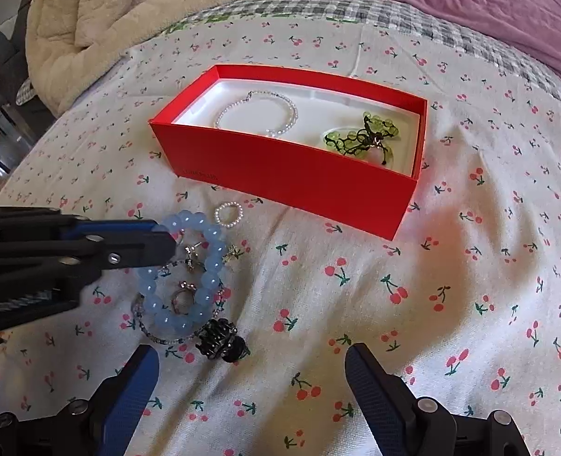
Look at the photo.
The bedspread seen at column 485, row 270 appears at a camera distance of 14.1 centimetres.
Of point column 432, row 134 and point column 481, row 338, the one with the larger depth is point column 432, row 134.
Of point column 381, row 356 and point column 299, row 34, the one nearer the lens is point column 381, row 356.
The range from the camera to point column 310, row 315 is 15.8 centimetres.
